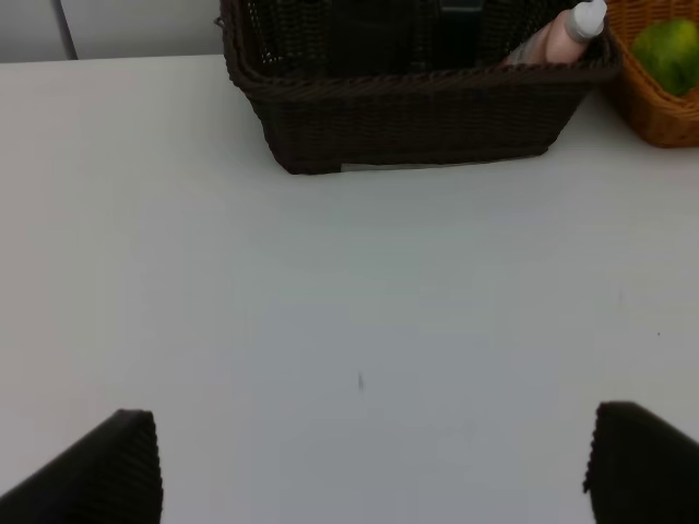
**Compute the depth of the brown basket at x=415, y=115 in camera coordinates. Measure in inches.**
about 19.3 inches

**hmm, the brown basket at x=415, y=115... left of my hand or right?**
right

